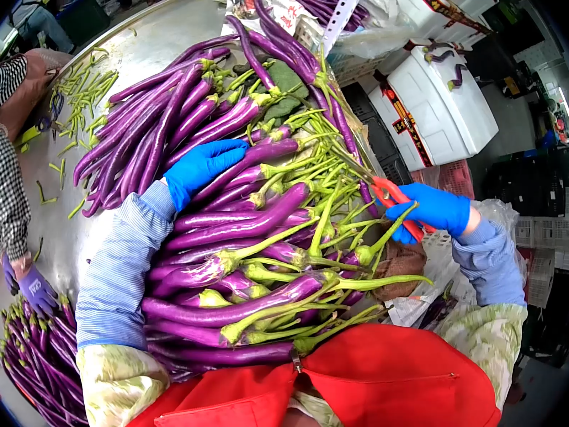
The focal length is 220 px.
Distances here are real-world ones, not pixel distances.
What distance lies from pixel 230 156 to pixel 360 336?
308 mm

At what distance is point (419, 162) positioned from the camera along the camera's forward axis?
2.801ft

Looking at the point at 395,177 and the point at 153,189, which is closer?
the point at 153,189

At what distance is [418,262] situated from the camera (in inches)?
15.61

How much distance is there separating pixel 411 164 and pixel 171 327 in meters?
1.11

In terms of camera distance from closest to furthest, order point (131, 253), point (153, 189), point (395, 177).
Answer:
point (131, 253) < point (153, 189) < point (395, 177)

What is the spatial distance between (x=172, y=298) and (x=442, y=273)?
54.9 centimetres

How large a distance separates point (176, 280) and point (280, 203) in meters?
0.16

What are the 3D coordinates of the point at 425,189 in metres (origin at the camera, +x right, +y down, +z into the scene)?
(0.194, -0.032, 0.252)

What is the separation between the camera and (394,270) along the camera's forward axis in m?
0.41

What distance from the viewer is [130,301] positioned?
0.662 feet

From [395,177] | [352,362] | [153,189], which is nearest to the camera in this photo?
[352,362]

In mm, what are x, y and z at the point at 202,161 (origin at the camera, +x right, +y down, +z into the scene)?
(-113, -73, 283)

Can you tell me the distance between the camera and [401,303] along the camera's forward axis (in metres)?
0.41

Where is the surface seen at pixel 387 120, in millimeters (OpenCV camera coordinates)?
(513, -456, 927)

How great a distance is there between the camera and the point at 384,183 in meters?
0.29

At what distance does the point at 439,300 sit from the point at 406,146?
2.379ft

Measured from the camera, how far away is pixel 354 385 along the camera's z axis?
4.72 inches

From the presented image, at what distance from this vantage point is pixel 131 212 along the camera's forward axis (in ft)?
0.74

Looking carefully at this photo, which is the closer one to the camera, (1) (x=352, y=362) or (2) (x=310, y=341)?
(1) (x=352, y=362)

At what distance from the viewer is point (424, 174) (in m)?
1.07

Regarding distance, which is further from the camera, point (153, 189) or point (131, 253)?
point (153, 189)

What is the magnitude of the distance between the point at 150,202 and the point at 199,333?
0.17 meters
